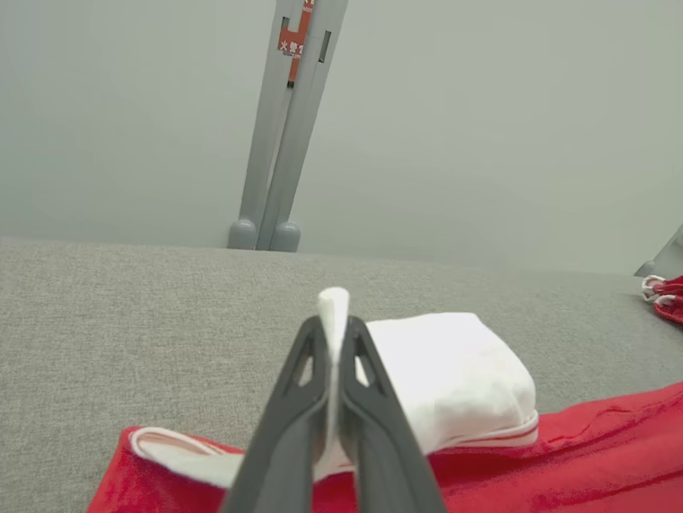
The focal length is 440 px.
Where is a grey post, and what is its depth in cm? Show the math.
Pixel: (289, 125)
Edges: (256, 117), (312, 128)
Span in pixels = sqrt((312 - 256)**2 + (128 - 117)**2) = 57 px
Actual span ~ 7.6 cm
Depth = focal length * actual span / span in pixels = 440 * 7.6 / 57 = 58.7 cm
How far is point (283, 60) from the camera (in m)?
0.517
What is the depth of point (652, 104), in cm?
73.0
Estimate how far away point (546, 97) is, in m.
0.659
